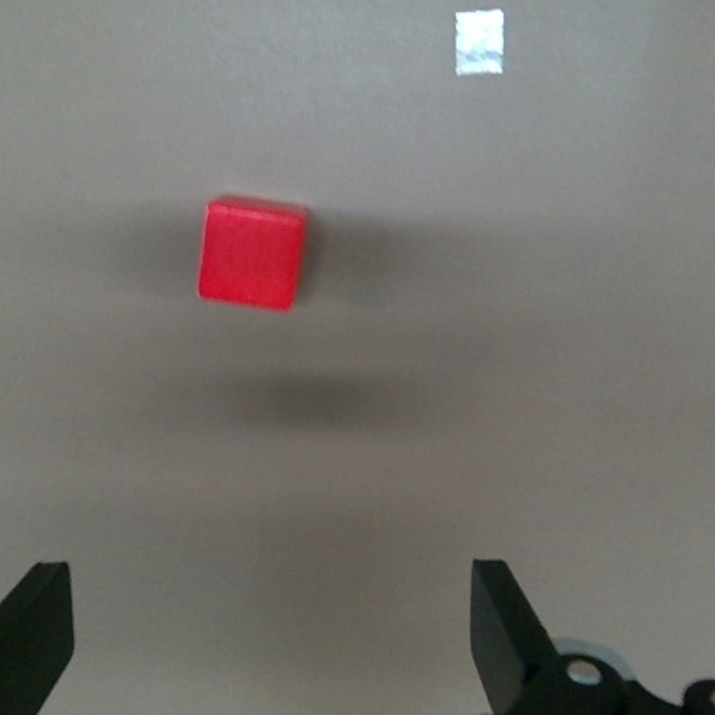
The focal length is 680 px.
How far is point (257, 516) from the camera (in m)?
0.416
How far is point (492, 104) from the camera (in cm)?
35.1
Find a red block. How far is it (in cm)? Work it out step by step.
Pixel: (252, 243)
Endpoints: (244, 302), (259, 200)
Apparent size = √((259 - 244)² + (302 - 200)²) = 103 px
Actual size ≈ 5.1 cm
Distance from the camera = focal length × actual size / apparent size = 680 × 5.1 / 103 = 33.7 cm
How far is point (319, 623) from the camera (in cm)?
43.3
